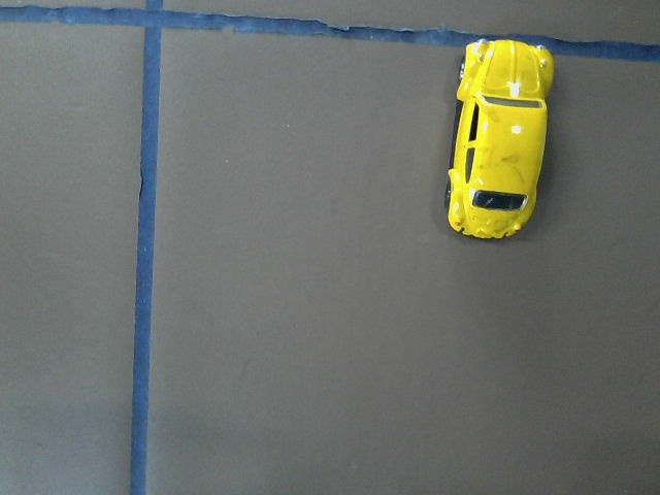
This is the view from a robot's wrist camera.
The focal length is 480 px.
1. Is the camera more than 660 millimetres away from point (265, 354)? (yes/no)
No.
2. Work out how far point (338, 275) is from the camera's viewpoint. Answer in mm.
About 290 millimetres from the camera.
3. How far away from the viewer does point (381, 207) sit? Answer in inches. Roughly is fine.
Roughly 11 inches.
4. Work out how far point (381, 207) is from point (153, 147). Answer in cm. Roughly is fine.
About 14 centimetres.
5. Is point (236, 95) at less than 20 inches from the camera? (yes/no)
Yes.
